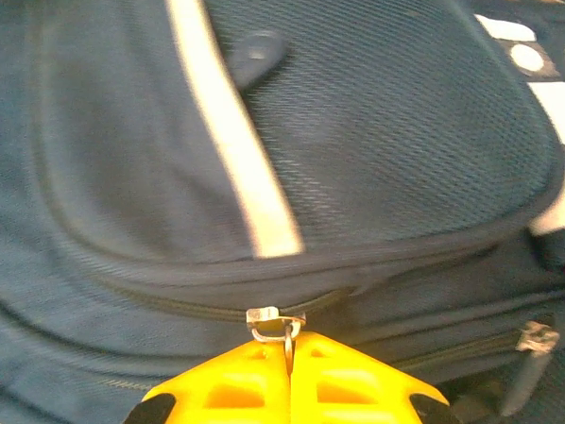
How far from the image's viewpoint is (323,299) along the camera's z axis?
94 millimetres

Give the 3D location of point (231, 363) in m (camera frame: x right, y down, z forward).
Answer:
(-0.010, 0.030, 0.074)

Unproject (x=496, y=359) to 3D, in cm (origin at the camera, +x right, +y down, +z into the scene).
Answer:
(7.3, 5.0, 12.5)

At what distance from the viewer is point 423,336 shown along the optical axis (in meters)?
0.116

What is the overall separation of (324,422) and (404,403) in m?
0.014

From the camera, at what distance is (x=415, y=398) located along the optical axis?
6.1cm

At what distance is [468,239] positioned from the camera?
102mm

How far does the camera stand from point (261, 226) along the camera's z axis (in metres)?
0.093

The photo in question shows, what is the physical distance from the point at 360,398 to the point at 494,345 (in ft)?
0.256

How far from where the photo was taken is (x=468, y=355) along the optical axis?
12.1 cm

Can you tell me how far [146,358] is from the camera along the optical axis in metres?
0.105

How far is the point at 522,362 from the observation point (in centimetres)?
12.7

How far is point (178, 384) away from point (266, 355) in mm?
20

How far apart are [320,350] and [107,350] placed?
6.5 cm

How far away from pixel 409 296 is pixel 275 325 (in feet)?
0.150

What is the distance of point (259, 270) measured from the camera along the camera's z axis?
0.088 metres

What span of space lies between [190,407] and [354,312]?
0.058 meters

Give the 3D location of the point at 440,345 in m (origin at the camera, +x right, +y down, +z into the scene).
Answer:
(0.051, 0.043, 0.118)
